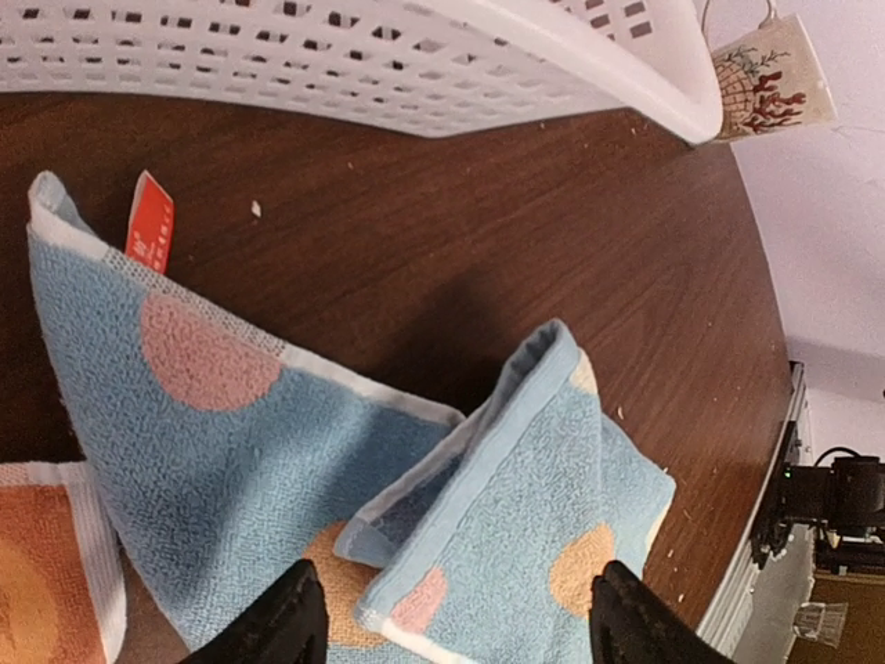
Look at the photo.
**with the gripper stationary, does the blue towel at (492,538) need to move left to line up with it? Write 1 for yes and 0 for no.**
1

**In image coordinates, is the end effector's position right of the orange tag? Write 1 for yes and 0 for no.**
1

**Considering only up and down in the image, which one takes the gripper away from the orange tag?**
down

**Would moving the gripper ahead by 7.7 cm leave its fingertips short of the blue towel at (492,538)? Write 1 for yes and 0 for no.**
0

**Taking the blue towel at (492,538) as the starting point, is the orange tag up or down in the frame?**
up

